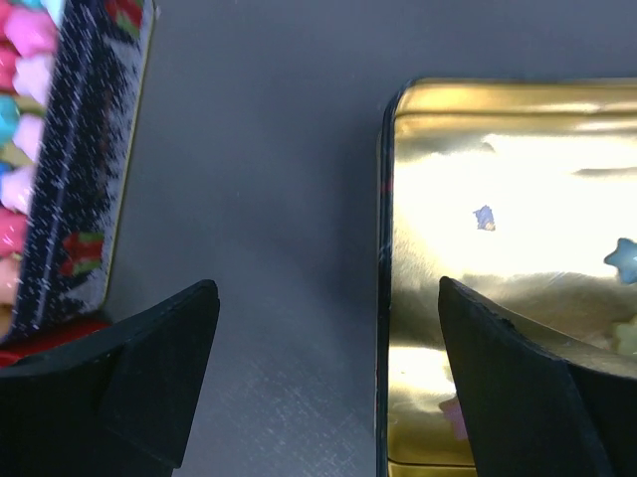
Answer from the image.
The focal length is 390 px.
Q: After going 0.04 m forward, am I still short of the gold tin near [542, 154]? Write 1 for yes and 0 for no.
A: 1
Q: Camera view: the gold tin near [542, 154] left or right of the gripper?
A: right
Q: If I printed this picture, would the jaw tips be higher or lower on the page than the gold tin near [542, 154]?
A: lower
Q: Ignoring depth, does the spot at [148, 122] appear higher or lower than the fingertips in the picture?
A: higher
